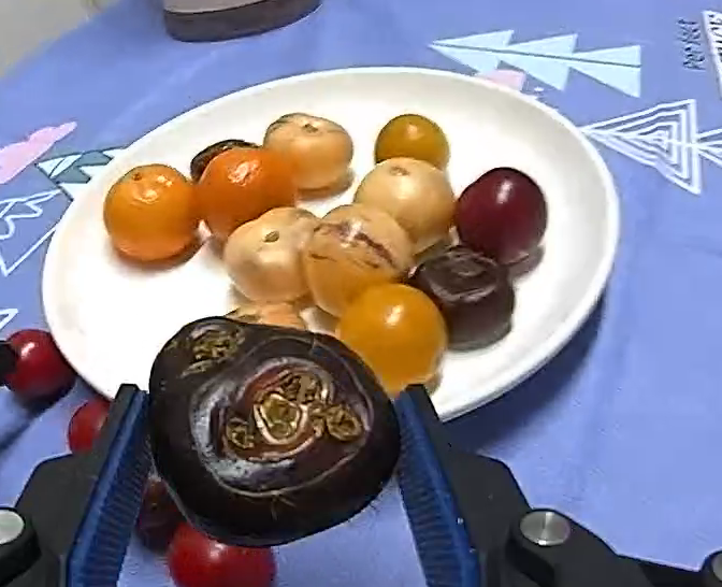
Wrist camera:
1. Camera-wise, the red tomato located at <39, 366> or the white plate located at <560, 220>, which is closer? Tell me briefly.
The red tomato, I think.
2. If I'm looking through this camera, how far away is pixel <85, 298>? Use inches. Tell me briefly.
Somewhere near 11.0 inches.
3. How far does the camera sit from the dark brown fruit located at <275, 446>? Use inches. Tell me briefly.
I'd say 4.1 inches.
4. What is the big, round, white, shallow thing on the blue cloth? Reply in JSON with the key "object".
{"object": "plate"}
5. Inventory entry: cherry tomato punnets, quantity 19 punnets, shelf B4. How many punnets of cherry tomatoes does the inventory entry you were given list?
The entry lists 19 punnets of cherry tomatoes.
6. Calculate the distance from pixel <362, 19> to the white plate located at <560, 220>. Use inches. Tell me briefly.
Best guess: 13.2 inches.
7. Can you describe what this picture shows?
My gripper is holding a dark brown, water-chestnut-like item in front of a white plate of assorted small fruits, on a blue cloth printed with tree shapes.
